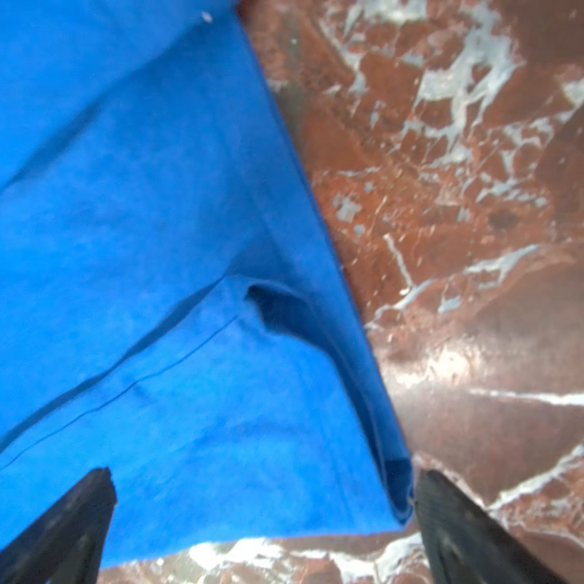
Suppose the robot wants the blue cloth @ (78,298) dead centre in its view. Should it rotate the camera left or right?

Left.

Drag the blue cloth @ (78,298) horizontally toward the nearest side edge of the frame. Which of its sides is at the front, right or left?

Left.

